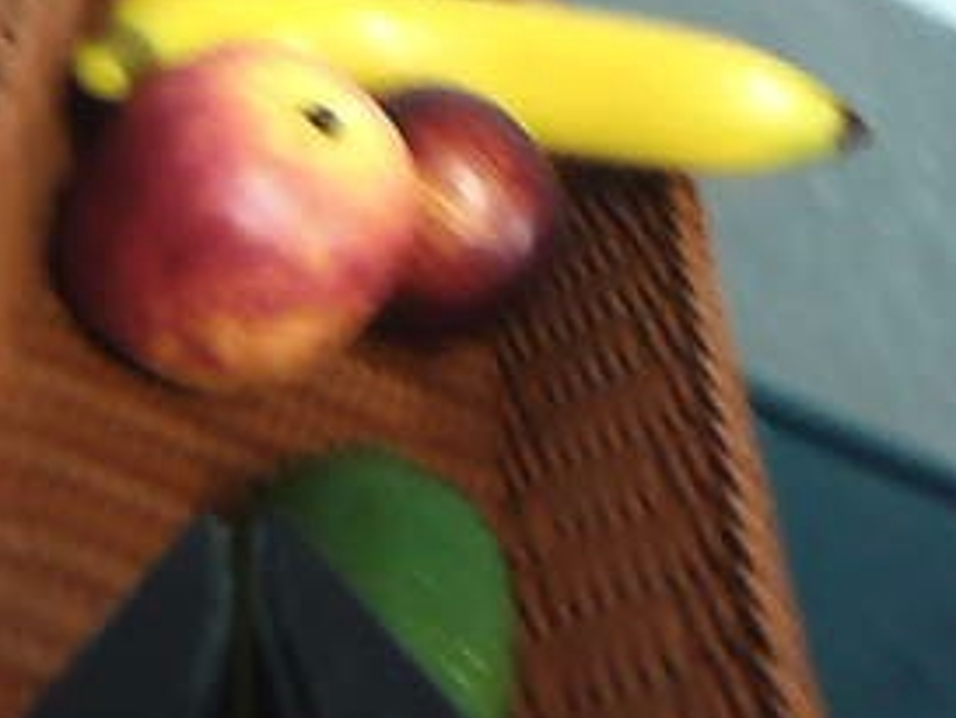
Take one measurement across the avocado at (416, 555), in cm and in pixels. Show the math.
True size ≈ 4.9 cm
Edge pixels: (326, 459), (517, 664)
Apparent size = sqrt((517 - 326)^2 + (664 - 459)^2) = 280 px
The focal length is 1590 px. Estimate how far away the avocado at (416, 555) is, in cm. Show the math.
Depth = focal length * true size / apparent size = 1590 * 4.9 / 280 = 27.8 cm
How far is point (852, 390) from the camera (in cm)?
51.4
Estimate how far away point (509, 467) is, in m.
0.389
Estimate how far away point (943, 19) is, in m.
0.815
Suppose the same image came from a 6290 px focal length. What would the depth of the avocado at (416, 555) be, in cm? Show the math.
Depth = focal length * true size / apparent size = 6290 * 4.9 / 280 = 110.1 cm
